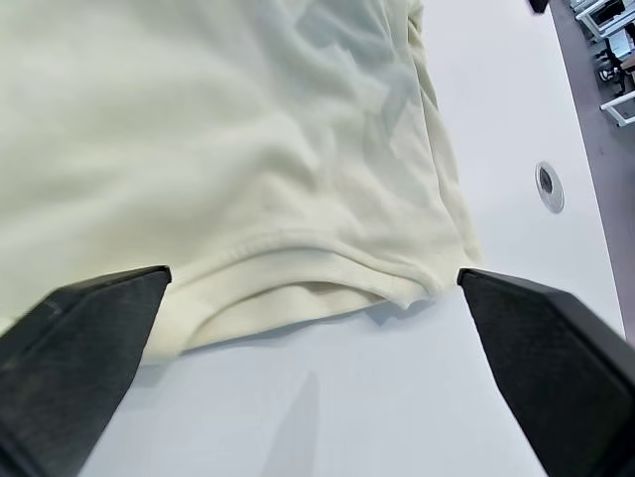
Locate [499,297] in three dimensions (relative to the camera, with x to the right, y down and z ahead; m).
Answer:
(0.048, 0.011, 0.079)

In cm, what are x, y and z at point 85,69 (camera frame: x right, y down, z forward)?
(-8.5, -6.9, 11.0)

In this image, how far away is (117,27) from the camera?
11.9 cm

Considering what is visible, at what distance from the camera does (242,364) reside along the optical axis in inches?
4.90

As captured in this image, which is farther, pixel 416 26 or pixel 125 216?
pixel 416 26

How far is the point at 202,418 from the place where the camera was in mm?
113

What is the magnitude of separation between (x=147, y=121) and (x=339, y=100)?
0.105 meters

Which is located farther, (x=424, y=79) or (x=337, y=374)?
(x=424, y=79)

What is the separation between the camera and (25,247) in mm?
93

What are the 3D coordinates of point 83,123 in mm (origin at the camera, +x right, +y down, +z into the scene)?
(-83, -47, 107)

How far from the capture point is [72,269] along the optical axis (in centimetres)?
9.9

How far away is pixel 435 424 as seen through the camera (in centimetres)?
17.7

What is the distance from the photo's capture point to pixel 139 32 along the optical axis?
123mm

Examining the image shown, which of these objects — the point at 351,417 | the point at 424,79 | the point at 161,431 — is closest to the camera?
the point at 161,431

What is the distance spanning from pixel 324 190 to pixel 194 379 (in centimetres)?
10.5

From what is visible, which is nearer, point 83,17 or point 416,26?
point 83,17

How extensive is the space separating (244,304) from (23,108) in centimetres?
10.1

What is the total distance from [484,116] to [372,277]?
229 millimetres

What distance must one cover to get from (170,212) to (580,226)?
0.439m

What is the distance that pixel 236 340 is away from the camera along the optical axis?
0.411 ft

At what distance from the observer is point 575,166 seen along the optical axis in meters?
0.382

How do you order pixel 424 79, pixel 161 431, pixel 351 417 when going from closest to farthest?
1. pixel 161 431
2. pixel 351 417
3. pixel 424 79

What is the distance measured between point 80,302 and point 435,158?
0.734 ft
